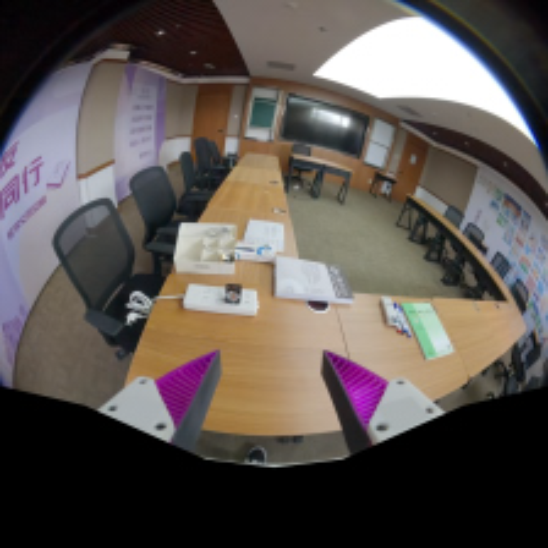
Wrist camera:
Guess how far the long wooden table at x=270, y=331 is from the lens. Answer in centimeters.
59.7cm
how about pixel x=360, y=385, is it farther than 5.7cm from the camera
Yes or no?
yes
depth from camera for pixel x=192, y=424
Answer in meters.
0.074m
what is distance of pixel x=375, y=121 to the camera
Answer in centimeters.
432.8cm
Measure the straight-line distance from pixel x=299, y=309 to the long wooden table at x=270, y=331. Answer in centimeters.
13.6cm
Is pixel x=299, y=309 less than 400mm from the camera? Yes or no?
no
